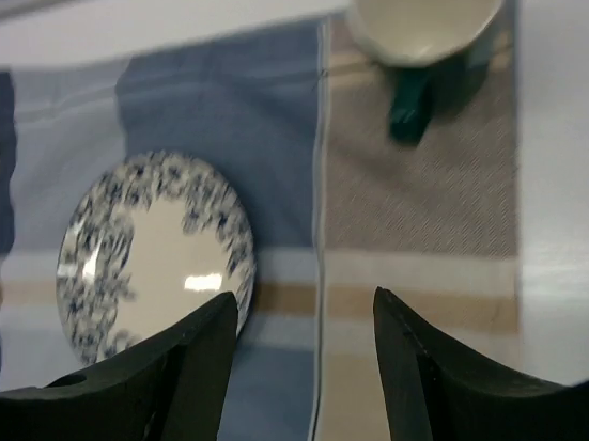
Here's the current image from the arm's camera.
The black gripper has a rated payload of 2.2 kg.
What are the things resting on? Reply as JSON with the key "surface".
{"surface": "striped cloth"}
how far is the plate at (152, 254) off the gripper centerline, left or right? (in mm)
Left by 148 millimeters.
is the gripper right of the mug at (430, 18)
Yes or no?
No.
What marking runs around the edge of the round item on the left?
It has a dark, leafy or floral-looking pattern around its edge.
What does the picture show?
A black two-fingered gripper is above a striped cloth holding a patterned plate and a pale cup with a green handle.
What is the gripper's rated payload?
The gripper's rated payload is 2.2 kg.
How far ahead of the fingertips, along the gripper's axis, is the mug at (430, 18)? (in mm)
Roughly 149 millimeters.
